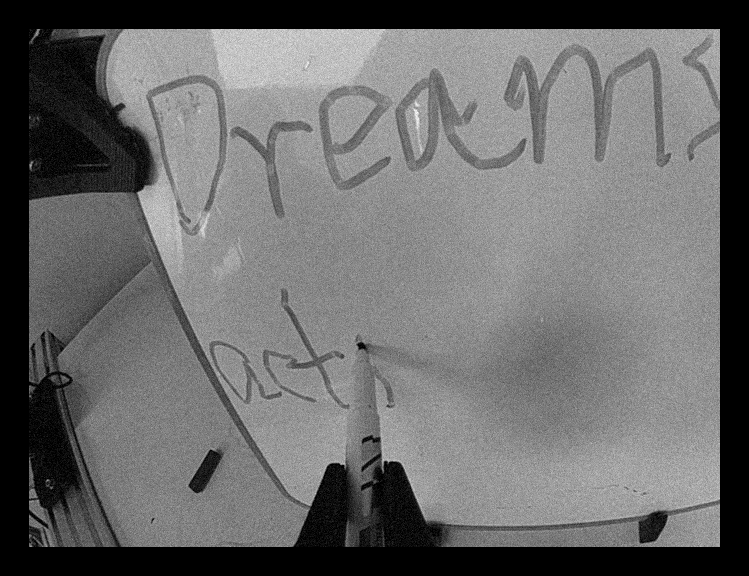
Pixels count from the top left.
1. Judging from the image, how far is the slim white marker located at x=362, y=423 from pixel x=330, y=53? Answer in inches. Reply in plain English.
roughly 4.2 inches
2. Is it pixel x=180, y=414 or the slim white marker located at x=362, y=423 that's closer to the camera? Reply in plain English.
The slim white marker located at x=362, y=423 is in front.
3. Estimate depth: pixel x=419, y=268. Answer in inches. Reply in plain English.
It's 4.8 inches away.
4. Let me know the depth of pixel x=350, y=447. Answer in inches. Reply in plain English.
The depth is 3.8 inches.
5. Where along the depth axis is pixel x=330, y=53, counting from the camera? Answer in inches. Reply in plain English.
Looks like 3.6 inches.
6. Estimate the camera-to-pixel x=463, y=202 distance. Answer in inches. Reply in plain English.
It's about 4.2 inches away.
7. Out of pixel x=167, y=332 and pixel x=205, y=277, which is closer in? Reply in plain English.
Pixel x=205, y=277 is closer to the camera.
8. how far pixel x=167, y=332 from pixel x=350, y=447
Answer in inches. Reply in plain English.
I'd say 15.8 inches.
